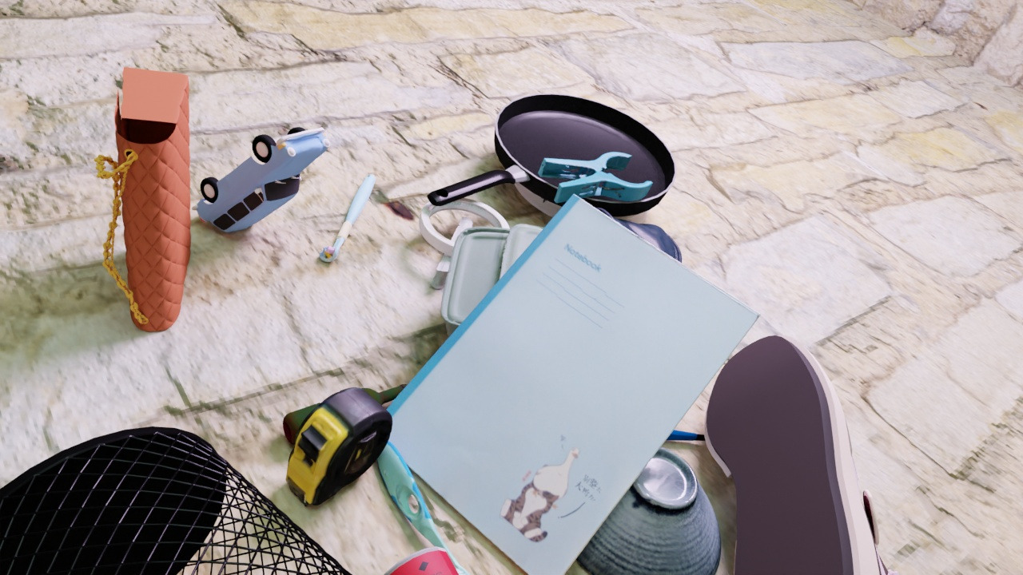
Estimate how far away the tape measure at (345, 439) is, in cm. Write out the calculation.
Edges: (288, 485), (380, 402)
True size parallel to the image plane ≈ 8.6 cm
Size in the image = √((380 - 288)² + (485 - 402)²) = 124 px
Focal length ≈ 730 px
Depth = focal length · true size / size in the image = 730 · 8.6 / 124 = 50.6 cm
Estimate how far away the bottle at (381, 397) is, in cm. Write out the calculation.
Edges: (285, 437), (405, 385)
True size parallel to the image plane ≈ 10.1 cm
Size in the image = √((405 - 285)² + (437 - 385)²) = 131 px
Depth = focal length · true size / size in the image = 730 · 10.1 / 131 = 56.3 cm
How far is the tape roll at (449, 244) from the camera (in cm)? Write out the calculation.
Edges: (419, 227), (509, 227)
True size parallel to the image plane ≈ 9.1 cm
Size in the image = 509 - 419 = 90 px
Depth = focal length · true size / size in the image = 730 · 9.1 / 90 = 73.8 cm
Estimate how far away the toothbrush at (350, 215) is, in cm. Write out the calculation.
Edges: (375, 176), (324, 262)
True size parallel to the image plane ≈ 10.3 cm
Size in the image = √((375 - 324)² + (262 - 176)²) = 100 px
Depth = focal length · true size / size in the image = 730 · 10.3 / 100 = 75.2 cm
